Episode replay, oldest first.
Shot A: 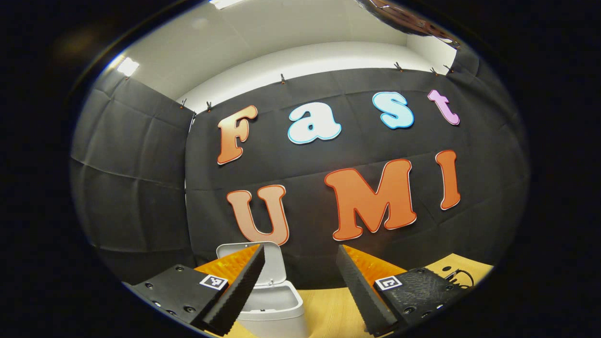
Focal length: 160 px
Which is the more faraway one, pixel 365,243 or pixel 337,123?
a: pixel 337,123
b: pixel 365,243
a: pixel 337,123
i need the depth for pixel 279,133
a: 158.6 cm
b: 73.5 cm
b: 73.5 cm
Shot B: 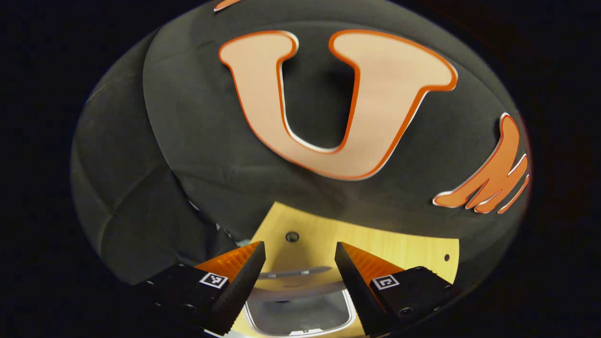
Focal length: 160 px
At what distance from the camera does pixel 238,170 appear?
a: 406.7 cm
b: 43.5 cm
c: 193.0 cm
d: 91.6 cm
b: 43.5 cm
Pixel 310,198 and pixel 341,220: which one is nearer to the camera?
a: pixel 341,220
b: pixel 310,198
b: pixel 310,198
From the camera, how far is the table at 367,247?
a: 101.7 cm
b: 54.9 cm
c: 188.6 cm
b: 54.9 cm
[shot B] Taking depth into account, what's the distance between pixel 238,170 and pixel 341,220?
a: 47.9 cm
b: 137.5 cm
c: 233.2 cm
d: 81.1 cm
a: 47.9 cm
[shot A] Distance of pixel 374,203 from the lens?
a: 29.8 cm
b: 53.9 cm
b: 53.9 cm
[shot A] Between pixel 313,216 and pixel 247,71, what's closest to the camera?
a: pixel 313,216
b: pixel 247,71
a: pixel 313,216
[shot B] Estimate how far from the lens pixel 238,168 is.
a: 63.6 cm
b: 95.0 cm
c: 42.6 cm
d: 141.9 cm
c: 42.6 cm
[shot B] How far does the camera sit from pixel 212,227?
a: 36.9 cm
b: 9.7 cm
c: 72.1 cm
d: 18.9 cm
c: 72.1 cm
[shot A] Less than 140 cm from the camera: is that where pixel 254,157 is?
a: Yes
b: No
a: Yes
